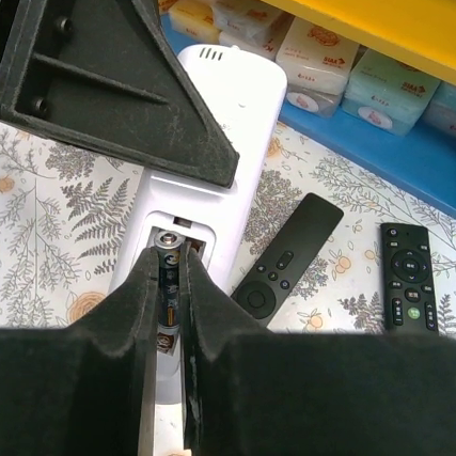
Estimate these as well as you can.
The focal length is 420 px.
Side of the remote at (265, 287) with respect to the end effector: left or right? right
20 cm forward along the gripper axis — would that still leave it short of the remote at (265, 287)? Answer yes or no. no
